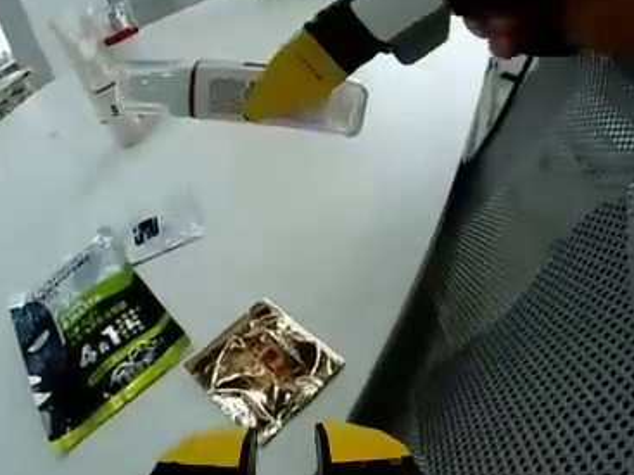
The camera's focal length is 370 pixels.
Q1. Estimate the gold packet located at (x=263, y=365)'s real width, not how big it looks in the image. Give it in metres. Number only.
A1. 0.062

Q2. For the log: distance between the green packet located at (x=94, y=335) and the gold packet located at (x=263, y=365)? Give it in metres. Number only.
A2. 0.119

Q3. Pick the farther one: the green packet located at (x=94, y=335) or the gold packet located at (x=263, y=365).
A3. green packet

